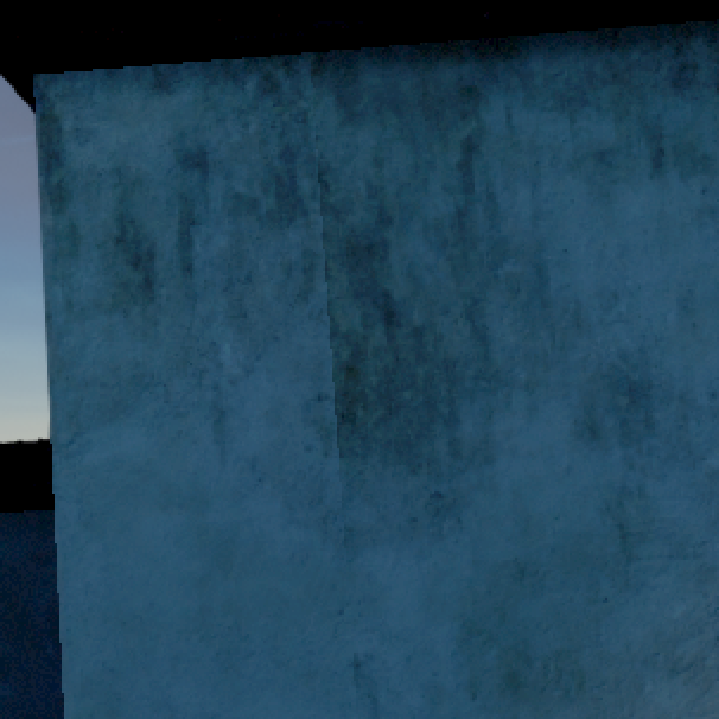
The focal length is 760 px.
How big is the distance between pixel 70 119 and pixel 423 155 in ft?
2.09

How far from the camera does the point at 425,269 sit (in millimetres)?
1360

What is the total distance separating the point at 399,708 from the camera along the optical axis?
1239 mm

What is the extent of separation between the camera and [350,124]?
140 cm

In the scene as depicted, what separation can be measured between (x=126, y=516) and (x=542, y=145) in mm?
978

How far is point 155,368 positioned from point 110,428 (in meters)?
0.13

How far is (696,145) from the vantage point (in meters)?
1.40

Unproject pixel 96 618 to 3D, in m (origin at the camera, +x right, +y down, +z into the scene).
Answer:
(-0.46, 0.45, 1.26)

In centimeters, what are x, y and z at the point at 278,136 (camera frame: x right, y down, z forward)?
(-15, -39, 140)

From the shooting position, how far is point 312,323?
52.9 inches

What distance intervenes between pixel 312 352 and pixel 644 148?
69 centimetres

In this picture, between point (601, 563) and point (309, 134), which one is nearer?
point (601, 563)

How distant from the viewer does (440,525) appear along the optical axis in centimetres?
129

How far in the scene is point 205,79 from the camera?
1413mm

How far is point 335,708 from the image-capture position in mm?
1239

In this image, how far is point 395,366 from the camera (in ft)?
4.37

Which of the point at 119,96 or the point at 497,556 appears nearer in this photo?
the point at 497,556

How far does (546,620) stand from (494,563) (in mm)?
130

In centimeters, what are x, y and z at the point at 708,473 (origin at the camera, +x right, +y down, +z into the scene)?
(60, 20, 131)

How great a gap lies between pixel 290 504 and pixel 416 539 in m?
0.23

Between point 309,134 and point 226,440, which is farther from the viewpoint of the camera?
point 309,134
